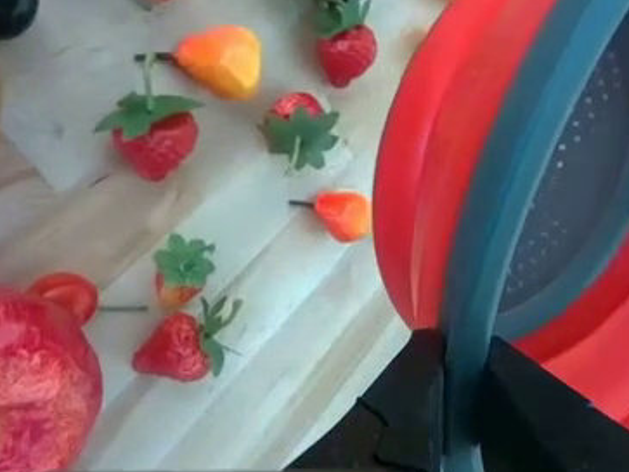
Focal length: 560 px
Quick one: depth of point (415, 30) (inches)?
14.1 in

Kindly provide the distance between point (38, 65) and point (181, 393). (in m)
0.163 m

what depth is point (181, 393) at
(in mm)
297 mm

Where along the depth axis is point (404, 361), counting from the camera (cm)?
8.9 cm

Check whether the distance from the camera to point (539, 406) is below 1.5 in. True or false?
False

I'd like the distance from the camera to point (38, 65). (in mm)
227 mm

